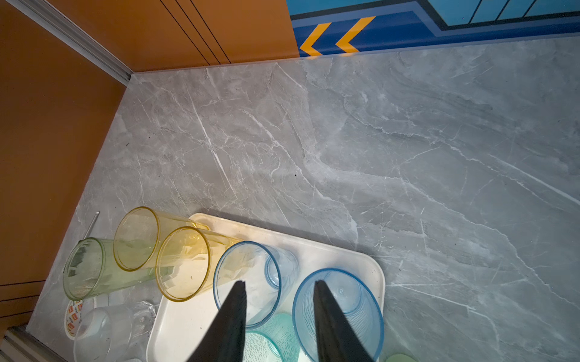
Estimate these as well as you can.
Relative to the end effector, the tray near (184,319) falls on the left.
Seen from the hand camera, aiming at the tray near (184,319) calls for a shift down.
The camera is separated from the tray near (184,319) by 0.381m.
